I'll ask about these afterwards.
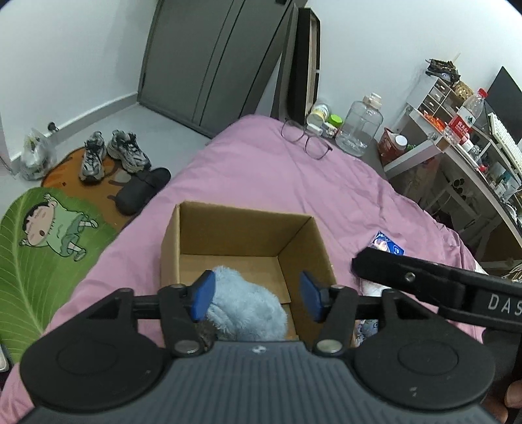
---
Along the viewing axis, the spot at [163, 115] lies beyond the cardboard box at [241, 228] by 1057mm.
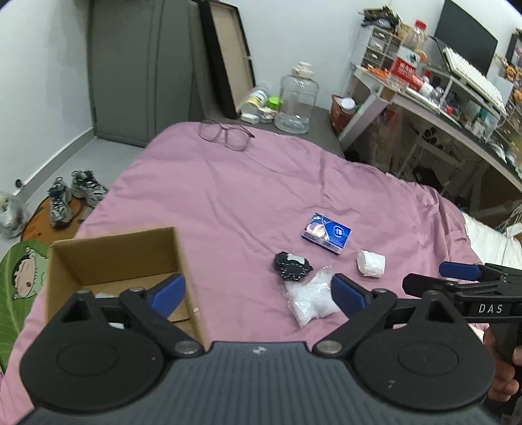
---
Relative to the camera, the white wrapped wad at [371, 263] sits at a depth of 340mm.
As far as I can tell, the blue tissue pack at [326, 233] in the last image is 386mm from the camera.
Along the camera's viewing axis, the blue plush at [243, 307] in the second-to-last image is 199mm out.
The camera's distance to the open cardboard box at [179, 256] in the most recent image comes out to 228mm.
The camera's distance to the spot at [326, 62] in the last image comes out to 846mm.
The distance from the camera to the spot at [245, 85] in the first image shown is 1091mm.
